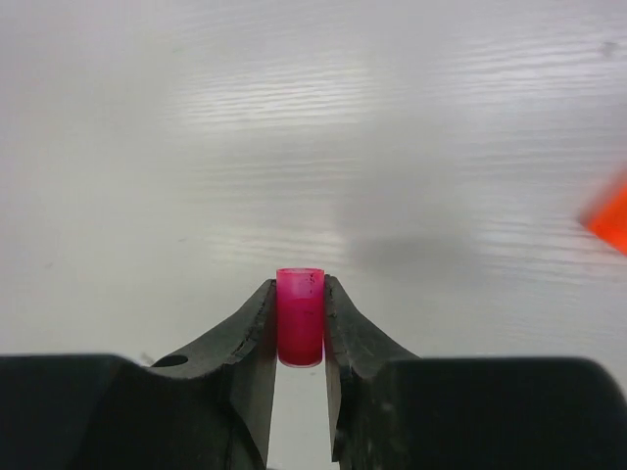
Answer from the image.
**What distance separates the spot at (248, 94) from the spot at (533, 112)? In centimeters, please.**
12.9 cm.

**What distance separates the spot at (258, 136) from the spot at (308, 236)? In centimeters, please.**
5.7 cm.

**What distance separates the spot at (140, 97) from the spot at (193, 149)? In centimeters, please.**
4.1 cm.

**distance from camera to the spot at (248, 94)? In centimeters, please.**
19.1 cm.

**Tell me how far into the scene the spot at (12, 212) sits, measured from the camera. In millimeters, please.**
270 mm.

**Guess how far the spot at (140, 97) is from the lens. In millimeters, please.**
211 mm.

